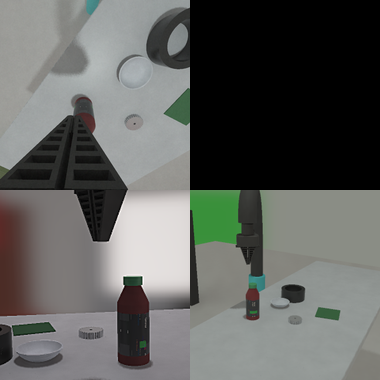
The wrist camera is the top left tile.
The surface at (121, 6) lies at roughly 0.234 meters from the camera.
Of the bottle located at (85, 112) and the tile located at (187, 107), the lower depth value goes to the bottle.
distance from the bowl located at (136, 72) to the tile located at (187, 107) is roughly 0.193 meters
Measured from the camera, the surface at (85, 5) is 0.971 meters away.
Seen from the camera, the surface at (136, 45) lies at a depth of 0.269 meters.
